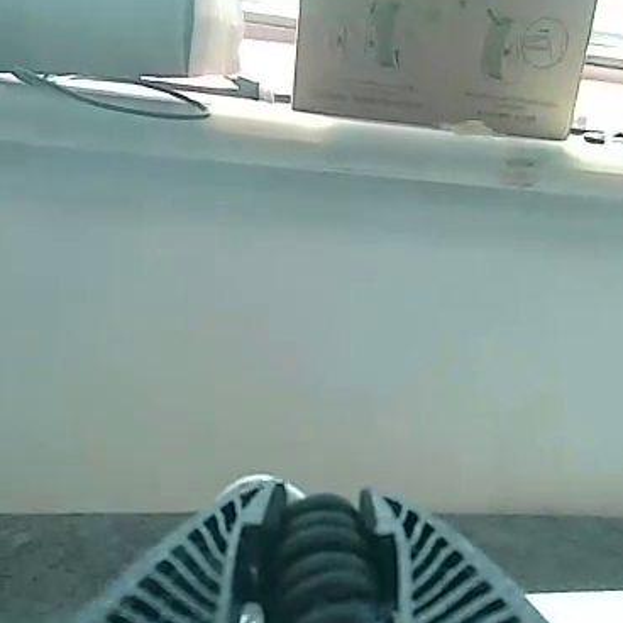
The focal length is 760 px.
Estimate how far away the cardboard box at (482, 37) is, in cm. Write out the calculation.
Real size ≈ 7.4 cm
Edge pixels: (298, 22), (586, 46)
Size in pixels = sqrt((586 - 298)^2 + (46 - 22)^2) = 289 px
Depth = focal length * real size / size in pixels = 760 * 7.4 / 289 = 19.5 cm
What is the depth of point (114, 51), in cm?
17.3
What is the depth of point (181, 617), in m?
0.096
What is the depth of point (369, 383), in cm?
32.5
